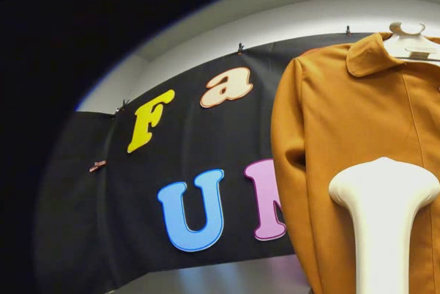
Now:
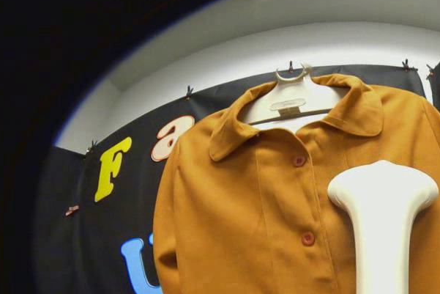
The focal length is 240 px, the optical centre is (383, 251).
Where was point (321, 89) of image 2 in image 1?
[438, 46]
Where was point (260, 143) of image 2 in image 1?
[403, 71]
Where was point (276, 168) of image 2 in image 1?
[424, 90]
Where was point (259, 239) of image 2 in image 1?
[411, 144]
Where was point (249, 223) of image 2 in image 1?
[400, 130]
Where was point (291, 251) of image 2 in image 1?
out of view
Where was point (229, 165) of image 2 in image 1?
[372, 82]
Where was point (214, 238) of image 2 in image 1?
[359, 138]
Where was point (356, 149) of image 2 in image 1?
out of view
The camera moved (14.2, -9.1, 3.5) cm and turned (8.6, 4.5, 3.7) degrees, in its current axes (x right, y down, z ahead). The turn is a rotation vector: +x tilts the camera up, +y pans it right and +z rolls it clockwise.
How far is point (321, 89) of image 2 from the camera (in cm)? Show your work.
Match in image 1: (438, 46)
Lens distortion: too large to triangulate
Estimated depth ≈ 27.0 cm
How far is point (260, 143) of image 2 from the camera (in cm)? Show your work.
Match in image 1: (403, 71)
Lens distortion: too large to triangulate
Estimated depth ≈ 23.3 cm
